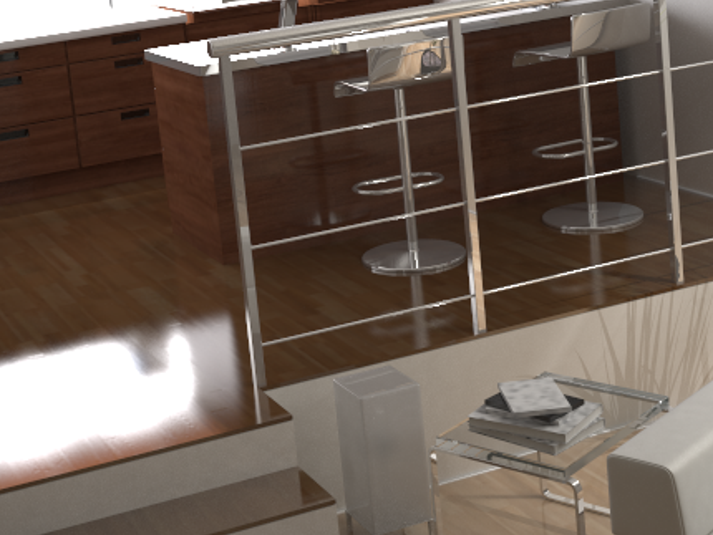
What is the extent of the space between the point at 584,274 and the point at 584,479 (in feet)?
2.61

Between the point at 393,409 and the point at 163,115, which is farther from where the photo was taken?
the point at 163,115

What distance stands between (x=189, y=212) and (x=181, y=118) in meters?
0.40

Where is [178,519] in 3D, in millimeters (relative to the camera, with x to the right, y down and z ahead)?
(-476, 661, 3937)

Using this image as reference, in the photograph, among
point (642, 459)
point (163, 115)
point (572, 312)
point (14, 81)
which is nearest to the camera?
point (642, 459)

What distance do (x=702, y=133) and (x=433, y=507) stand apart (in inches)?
96.6

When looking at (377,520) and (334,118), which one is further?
(334,118)

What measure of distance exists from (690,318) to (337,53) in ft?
5.45

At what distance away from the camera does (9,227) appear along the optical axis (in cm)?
651

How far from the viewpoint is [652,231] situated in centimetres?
561

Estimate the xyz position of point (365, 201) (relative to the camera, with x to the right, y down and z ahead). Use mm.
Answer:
(35, -268, 5849)

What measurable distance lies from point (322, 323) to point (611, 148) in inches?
62.4

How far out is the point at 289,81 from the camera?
559 cm

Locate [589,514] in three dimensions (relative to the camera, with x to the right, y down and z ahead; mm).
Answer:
(673, 710, 4472)

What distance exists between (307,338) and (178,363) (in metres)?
0.43

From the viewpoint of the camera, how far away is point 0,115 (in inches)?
268

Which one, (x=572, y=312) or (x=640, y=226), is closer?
(x=572, y=312)

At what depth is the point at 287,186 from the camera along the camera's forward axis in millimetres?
5684

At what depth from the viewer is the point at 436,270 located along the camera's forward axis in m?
5.35

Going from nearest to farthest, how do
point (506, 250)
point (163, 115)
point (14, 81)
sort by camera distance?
1. point (506, 250)
2. point (163, 115)
3. point (14, 81)

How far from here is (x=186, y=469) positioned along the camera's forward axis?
405cm

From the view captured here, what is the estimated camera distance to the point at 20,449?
407cm

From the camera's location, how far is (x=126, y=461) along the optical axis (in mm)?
3970
